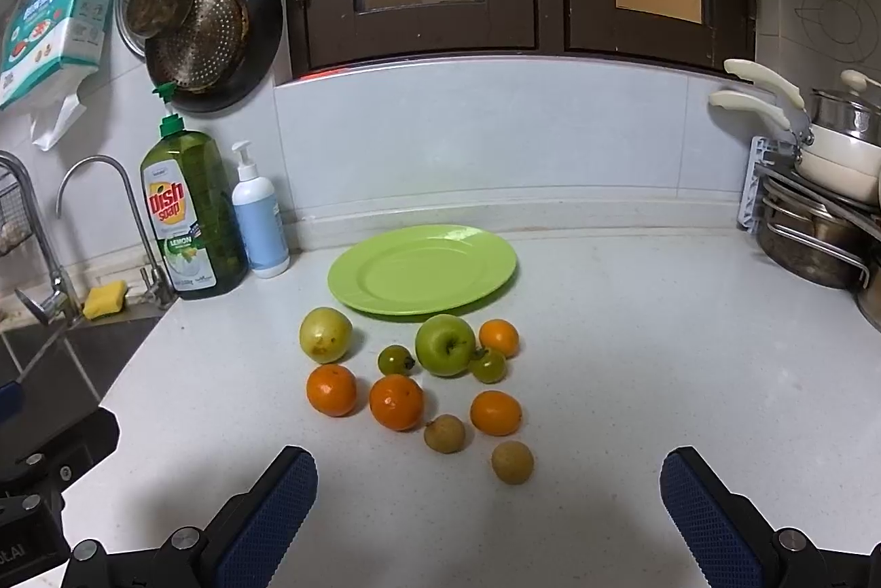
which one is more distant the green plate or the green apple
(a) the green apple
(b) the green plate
(b)
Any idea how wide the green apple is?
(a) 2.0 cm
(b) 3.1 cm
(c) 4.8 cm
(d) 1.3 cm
(c)
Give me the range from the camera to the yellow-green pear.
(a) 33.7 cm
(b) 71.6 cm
(a)
